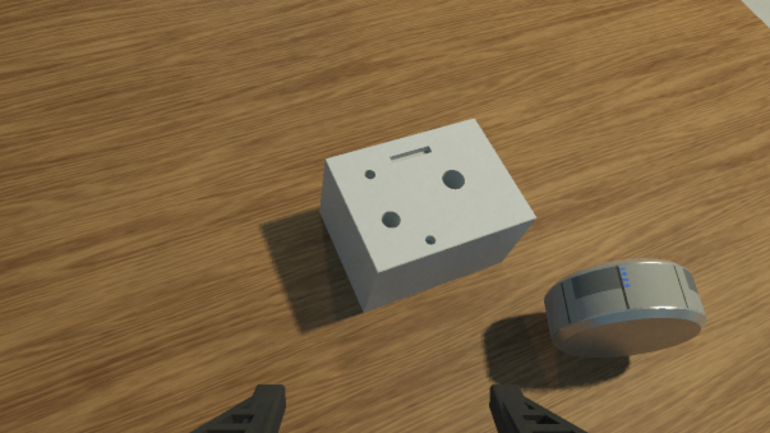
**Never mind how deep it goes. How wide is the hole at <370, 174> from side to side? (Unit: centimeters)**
0.7

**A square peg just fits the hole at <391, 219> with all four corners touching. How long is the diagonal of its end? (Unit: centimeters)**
1.1

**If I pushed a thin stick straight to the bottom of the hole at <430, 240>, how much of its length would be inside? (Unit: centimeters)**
0.6

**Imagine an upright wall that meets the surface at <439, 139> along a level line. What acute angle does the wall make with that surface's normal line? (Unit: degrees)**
0

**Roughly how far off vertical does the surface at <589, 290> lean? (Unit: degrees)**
39

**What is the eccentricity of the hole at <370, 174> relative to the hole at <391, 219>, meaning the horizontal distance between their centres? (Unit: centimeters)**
3.3

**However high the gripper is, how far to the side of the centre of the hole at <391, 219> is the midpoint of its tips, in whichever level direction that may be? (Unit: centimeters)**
12.9

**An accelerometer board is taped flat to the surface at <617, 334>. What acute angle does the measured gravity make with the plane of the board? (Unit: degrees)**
0

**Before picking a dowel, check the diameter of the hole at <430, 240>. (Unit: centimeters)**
0.6

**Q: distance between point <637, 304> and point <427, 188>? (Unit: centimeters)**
13.2

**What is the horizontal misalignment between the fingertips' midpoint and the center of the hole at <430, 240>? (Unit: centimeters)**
12.4

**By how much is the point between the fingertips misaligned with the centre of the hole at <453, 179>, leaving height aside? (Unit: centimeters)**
17.0

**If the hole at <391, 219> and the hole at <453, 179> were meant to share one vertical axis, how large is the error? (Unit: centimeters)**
5.0

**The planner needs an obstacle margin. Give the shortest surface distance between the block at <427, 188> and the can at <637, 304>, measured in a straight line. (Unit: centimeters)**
3.6

